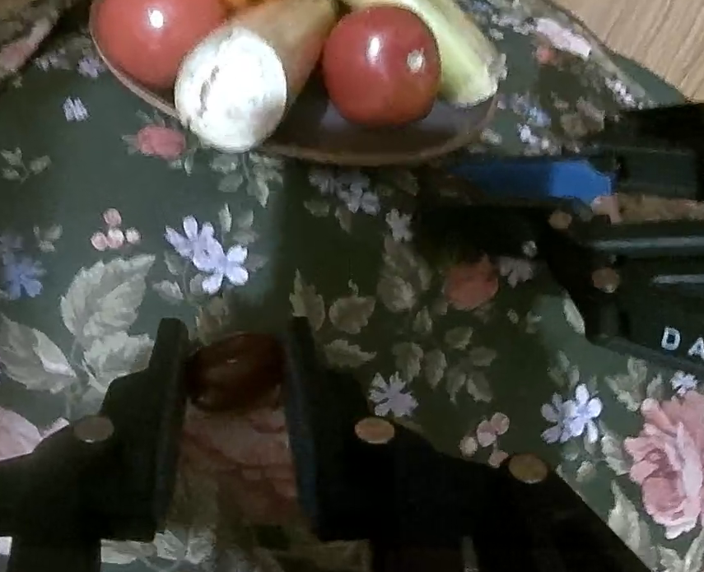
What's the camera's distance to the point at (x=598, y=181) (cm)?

15.4

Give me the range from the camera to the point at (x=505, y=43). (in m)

0.294

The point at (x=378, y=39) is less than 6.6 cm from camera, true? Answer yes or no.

No

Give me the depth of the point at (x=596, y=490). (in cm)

15.0

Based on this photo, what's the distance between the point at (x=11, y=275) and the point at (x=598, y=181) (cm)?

19.1

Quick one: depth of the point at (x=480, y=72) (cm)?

19.7

